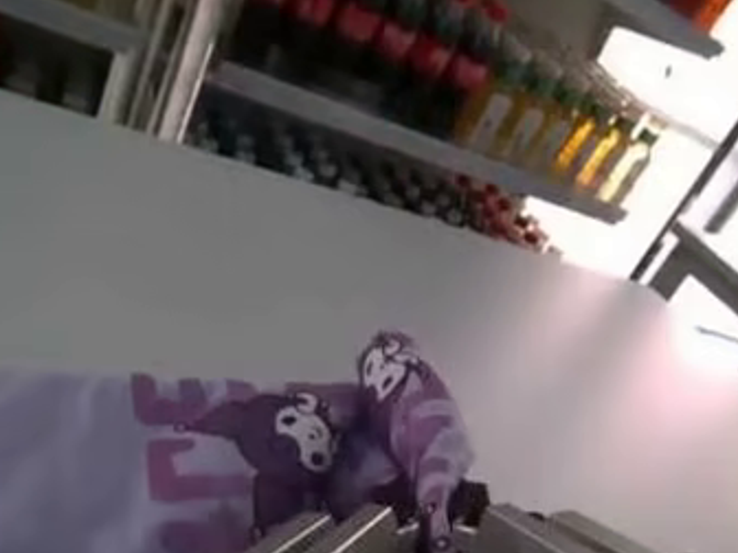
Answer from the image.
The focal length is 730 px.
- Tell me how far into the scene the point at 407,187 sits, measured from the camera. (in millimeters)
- 1406 mm.
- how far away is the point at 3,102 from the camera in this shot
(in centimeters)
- 46.7 cm.
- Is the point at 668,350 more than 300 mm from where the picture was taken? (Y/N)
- Y.
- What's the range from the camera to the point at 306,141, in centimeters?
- 132.7 cm.
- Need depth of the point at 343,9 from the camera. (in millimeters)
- 1073 mm.
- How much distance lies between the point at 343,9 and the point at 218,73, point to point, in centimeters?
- 20.6 cm.
